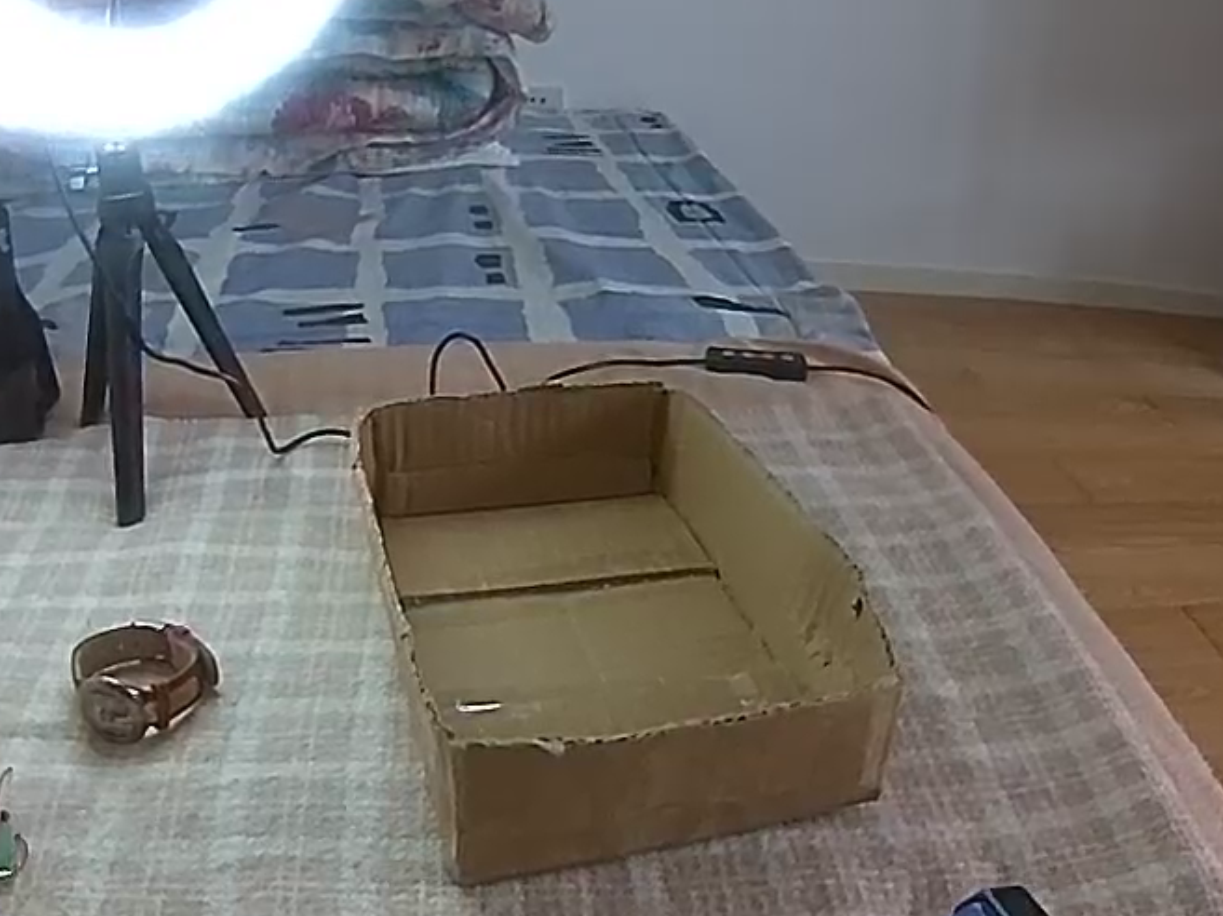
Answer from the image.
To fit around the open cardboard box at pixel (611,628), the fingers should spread 0.191 metres.
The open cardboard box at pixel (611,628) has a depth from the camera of 0.505 metres.
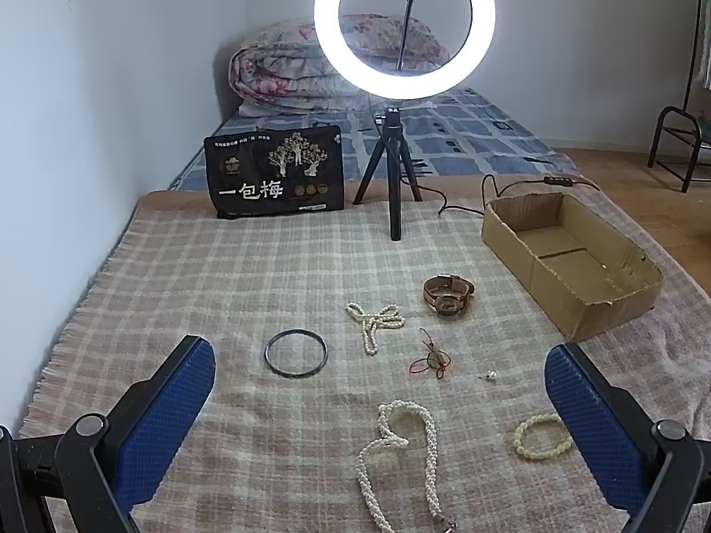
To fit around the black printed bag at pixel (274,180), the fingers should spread 0.149 metres.
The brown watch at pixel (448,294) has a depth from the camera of 0.518 metres.
